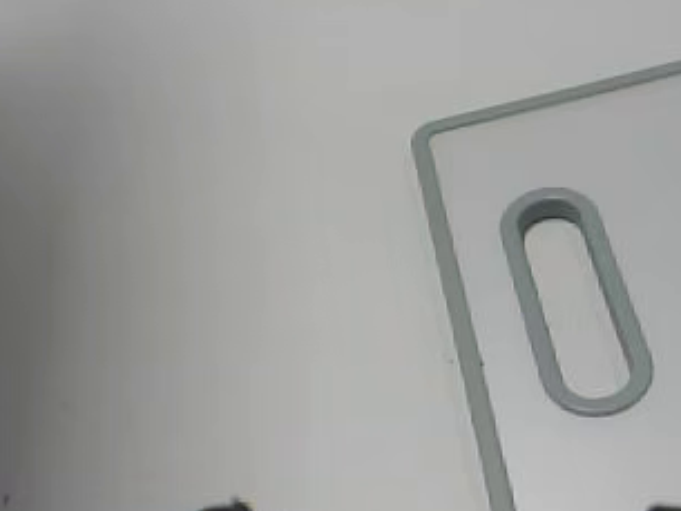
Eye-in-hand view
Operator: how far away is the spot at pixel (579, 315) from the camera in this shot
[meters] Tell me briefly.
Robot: Somewhere near 0.399 m.
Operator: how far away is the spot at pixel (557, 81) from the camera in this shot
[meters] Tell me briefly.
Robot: Somewhere near 0.486 m.
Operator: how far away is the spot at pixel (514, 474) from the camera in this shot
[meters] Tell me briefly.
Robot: Somewhere near 0.359 m.
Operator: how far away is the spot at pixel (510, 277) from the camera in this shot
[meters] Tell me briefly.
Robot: Somewhere near 0.415 m.
